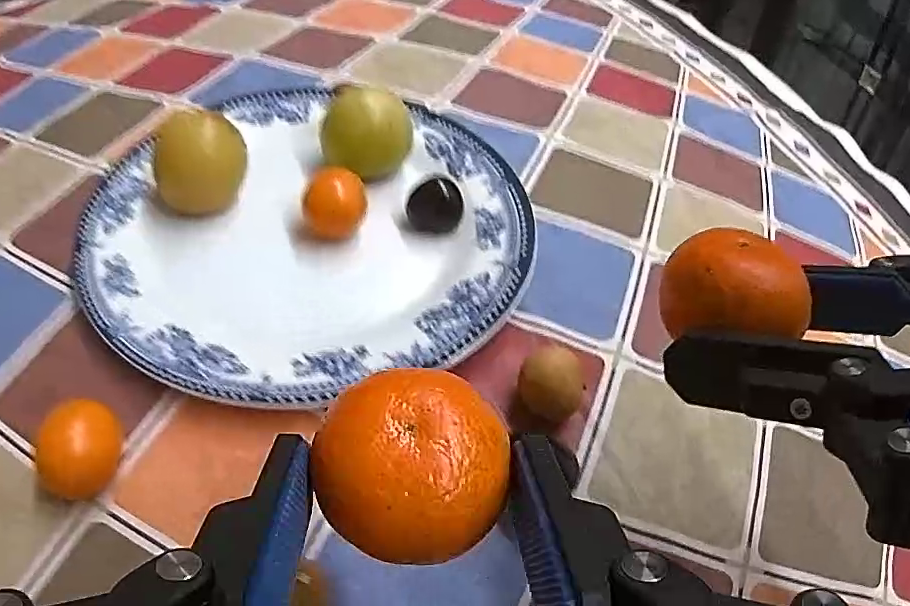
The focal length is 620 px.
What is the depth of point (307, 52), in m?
0.42
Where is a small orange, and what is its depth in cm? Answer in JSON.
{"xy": [335, 204], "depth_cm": 27.0}
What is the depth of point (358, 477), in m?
0.10
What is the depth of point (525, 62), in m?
0.44
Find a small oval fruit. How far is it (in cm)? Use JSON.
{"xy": [550, 384], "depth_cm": 21.8}
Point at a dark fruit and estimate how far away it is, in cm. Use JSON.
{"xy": [435, 204], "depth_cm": 28.3}
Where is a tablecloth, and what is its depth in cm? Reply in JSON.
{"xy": [668, 477], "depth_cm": 21.5}
